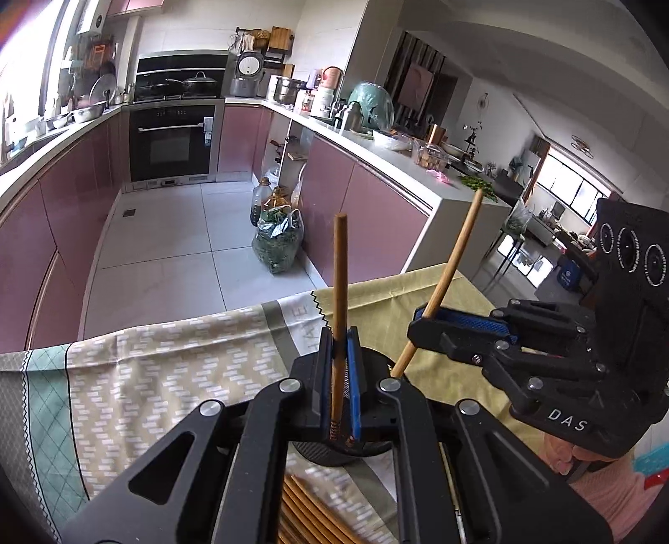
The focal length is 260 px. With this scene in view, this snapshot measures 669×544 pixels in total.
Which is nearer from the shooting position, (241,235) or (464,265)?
(464,265)

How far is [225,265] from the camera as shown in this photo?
1.407 metres

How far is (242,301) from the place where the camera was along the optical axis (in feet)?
4.116

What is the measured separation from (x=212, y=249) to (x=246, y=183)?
3.326ft

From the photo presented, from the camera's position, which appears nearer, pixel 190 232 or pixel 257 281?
pixel 257 281

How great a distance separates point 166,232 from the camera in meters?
1.458

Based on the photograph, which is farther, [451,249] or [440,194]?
[451,249]

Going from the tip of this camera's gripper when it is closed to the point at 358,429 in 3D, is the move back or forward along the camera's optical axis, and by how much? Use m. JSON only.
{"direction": "back", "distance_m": 0.064}

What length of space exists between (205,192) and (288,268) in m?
1.184

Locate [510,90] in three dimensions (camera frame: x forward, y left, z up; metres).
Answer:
(2.875, -3.014, 3.128)

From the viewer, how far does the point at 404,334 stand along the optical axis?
374 mm

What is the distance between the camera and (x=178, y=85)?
141.9 centimetres

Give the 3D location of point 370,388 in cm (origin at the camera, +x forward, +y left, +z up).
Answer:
(8.4, -1.2, -4.1)

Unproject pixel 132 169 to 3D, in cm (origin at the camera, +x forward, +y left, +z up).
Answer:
(155.9, 176.0, 86.3)

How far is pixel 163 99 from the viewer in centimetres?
135.8

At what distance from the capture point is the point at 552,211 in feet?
12.459

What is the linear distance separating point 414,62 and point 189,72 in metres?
2.822

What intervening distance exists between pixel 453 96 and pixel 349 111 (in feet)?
11.518

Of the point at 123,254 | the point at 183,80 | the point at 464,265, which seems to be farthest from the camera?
the point at 183,80

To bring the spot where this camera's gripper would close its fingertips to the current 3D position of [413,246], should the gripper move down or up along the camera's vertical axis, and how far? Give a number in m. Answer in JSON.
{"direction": "up", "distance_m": 0.110}

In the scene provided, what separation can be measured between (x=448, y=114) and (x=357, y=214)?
387.5cm

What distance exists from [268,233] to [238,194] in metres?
0.961

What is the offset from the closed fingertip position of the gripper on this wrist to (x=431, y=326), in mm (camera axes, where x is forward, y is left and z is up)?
(10, -55, 2)

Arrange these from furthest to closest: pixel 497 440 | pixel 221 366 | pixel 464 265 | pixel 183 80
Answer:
pixel 183 80
pixel 464 265
pixel 221 366
pixel 497 440

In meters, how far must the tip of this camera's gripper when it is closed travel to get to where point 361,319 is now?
0.249

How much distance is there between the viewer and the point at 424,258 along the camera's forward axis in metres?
0.809

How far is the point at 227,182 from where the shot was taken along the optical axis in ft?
7.087
